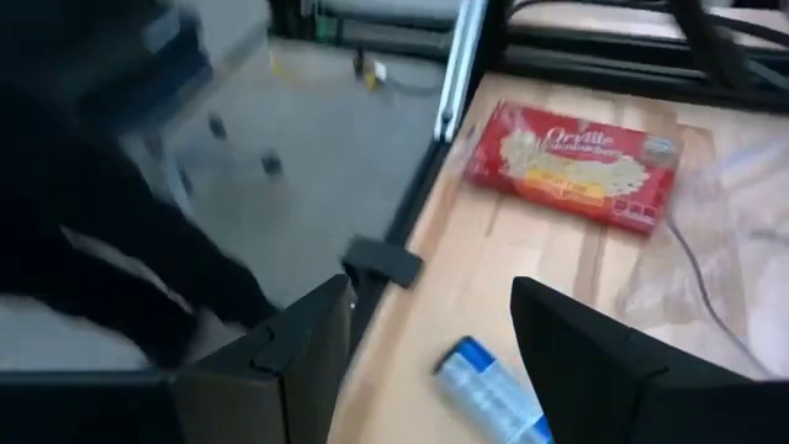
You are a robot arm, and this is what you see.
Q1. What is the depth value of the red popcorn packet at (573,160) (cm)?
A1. 33.7 cm

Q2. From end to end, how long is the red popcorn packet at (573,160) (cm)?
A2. 15.8 cm

